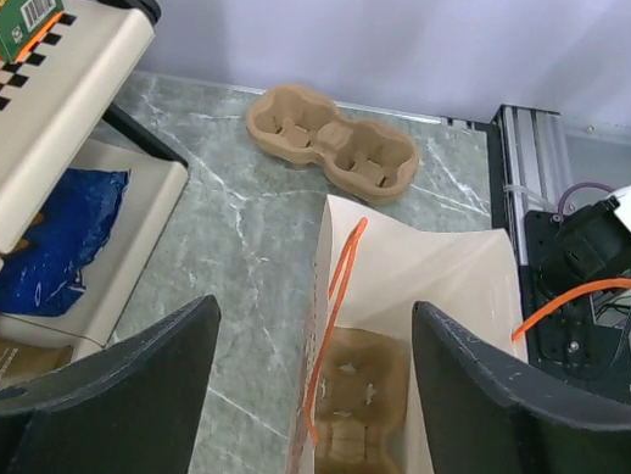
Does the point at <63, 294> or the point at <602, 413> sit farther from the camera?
The point at <63, 294>

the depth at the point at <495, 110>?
72.7 cm

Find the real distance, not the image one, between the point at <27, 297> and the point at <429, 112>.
59.1 cm

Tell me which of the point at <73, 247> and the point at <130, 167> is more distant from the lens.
The point at <130, 167>

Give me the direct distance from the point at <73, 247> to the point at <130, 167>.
13.8 cm

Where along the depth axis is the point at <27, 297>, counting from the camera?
45.6 cm

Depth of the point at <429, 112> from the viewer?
74.4 cm

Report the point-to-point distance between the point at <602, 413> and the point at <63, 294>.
49.7 cm

